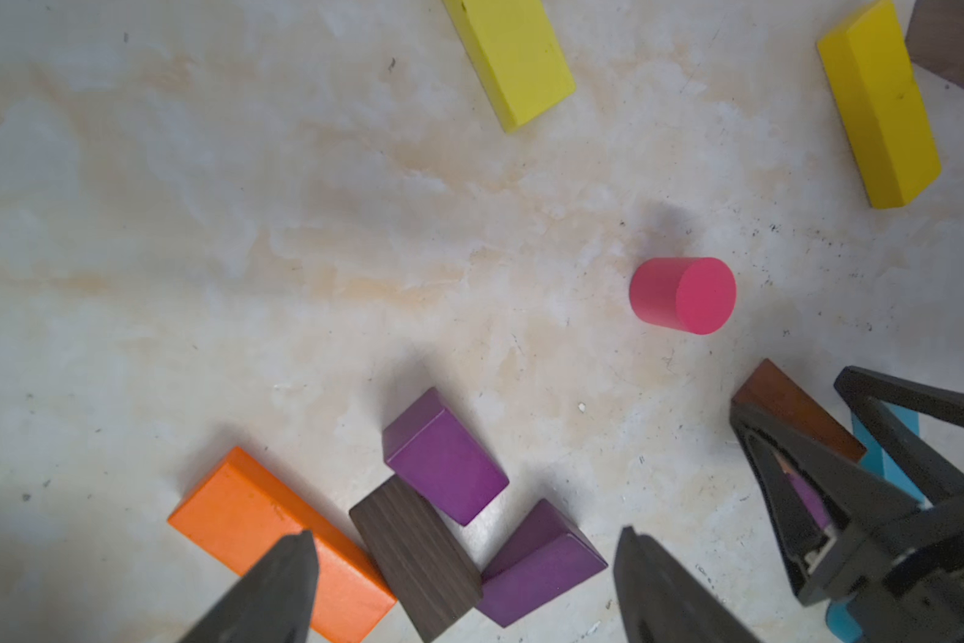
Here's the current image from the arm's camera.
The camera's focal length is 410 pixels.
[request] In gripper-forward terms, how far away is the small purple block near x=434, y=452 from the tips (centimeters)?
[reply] around 5.8 cm
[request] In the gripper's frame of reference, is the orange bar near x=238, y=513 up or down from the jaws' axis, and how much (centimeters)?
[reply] down by 4.2 cm
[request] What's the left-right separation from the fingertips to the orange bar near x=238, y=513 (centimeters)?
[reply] left by 8.0 cm
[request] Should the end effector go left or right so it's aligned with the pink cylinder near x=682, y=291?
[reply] right
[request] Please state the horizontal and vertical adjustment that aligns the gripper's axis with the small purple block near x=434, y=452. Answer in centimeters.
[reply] left by 0.8 cm, down by 2.9 cm
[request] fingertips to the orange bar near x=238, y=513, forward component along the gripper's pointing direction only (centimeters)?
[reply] around 4.2 cm
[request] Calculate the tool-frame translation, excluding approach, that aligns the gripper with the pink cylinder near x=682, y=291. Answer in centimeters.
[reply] right by 9.2 cm, up by 2.1 cm
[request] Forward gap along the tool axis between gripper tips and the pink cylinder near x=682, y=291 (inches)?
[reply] around 3.5 in
